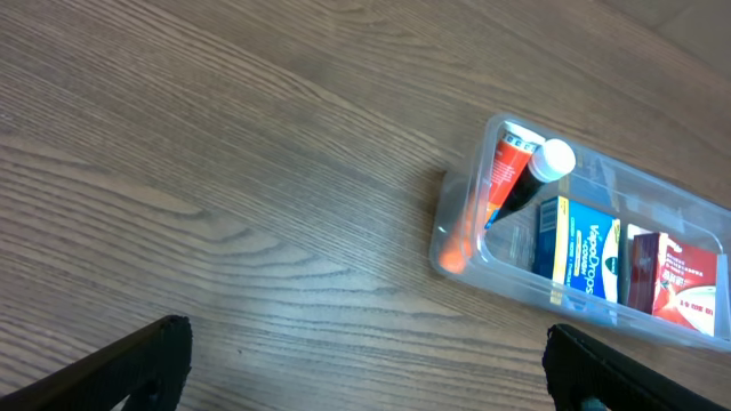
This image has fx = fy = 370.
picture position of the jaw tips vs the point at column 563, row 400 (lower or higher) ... higher
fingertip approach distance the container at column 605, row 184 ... 25.9 cm
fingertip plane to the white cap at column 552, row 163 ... 20.5 cm
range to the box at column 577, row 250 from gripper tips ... 34.7 cm
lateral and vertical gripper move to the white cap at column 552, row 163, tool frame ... 14.6 cm to the right, 2.6 cm down
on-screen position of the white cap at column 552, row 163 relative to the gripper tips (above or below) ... above
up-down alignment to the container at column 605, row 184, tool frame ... 6.5 cm down
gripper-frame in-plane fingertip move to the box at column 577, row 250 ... 21.1 cm to the right, 13.1 cm down
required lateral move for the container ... right
